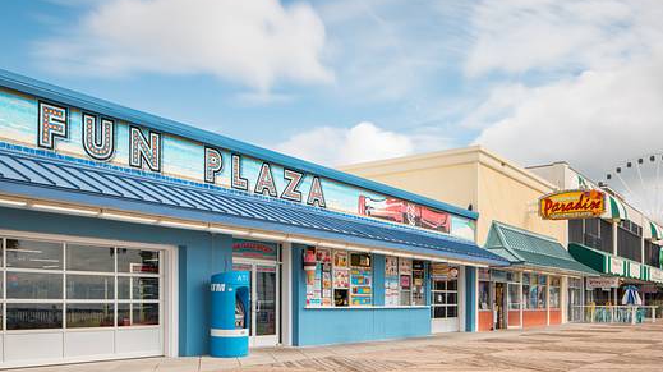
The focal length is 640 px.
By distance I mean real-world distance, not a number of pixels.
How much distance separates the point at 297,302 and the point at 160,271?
163 inches

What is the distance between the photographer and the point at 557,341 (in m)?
19.6

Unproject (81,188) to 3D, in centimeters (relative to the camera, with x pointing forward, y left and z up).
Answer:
(985, 394, -4)

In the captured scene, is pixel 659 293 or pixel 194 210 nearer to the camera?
pixel 194 210

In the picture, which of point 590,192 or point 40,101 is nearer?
point 40,101

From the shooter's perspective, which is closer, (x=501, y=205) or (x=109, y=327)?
(x=109, y=327)

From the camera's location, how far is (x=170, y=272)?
12.8 meters

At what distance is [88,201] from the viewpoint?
9.89 m

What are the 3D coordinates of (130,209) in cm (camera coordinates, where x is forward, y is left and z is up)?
(1050, 335, -38)

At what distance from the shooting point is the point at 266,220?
13.1m

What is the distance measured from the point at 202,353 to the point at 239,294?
1.42m

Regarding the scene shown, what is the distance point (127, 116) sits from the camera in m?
11.9

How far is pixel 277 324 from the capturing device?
621 inches

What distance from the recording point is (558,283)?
3335 cm

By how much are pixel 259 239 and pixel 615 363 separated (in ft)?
27.1

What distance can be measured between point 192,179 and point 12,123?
3.96 metres

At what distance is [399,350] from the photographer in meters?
15.4

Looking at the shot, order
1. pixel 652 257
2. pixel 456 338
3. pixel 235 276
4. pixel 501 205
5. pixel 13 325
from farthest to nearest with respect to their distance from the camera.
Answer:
pixel 652 257
pixel 501 205
pixel 456 338
pixel 235 276
pixel 13 325

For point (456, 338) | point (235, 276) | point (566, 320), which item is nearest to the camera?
point (235, 276)

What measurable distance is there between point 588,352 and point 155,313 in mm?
10895

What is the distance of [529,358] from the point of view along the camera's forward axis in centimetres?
1438

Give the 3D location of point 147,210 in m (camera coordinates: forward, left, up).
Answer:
(10.76, 3.15, -0.42)

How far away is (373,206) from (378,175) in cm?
831
